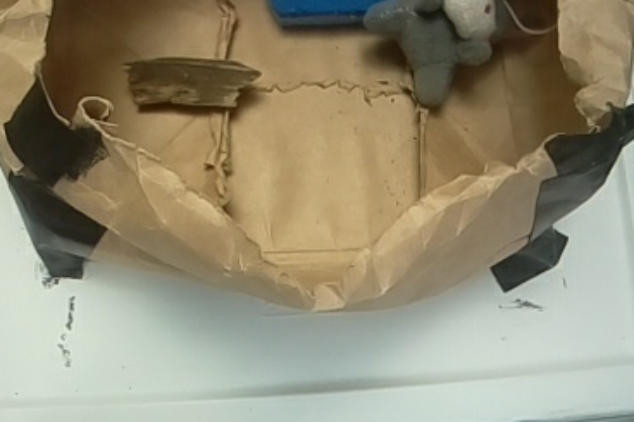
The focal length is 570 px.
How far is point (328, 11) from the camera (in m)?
0.291
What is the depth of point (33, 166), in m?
0.181
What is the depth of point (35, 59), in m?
0.184
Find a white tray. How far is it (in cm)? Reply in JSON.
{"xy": [292, 355], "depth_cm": 29.3}
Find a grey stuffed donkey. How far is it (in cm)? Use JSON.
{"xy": [440, 19], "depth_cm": 26.4}
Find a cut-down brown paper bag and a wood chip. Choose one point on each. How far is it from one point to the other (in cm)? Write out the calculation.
Cut-down brown paper bag: at (309, 260), depth ≈ 29.4 cm
Wood chip: at (190, 81), depth ≈ 29.1 cm
Gap across the image ≈ 11.1 cm
Depth gap = 29.4 - 29.1 = 0.3 cm
Distance = sqrt(gap across the image^2 + depth gap^2) = sqrt(11.1^2 + 0.3^2) = 11.1 cm
